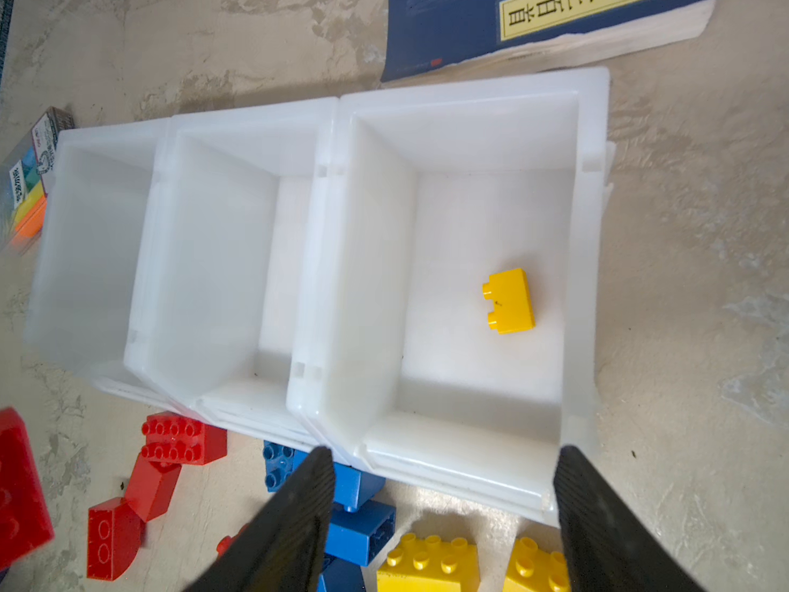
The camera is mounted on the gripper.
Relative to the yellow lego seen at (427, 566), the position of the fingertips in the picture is higher.
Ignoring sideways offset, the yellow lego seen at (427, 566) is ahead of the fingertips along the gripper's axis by 44 mm.
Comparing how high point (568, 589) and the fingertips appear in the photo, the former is lower.
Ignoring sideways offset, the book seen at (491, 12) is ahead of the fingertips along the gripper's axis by 204 mm.
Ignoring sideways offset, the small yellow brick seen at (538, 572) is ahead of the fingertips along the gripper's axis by 34 mm.
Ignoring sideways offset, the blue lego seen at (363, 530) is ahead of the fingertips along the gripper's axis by 58 mm.
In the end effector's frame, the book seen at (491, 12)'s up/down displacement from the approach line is 117 mm up.
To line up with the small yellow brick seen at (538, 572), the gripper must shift right.
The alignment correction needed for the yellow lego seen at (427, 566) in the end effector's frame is 8 mm left and 135 mm down.
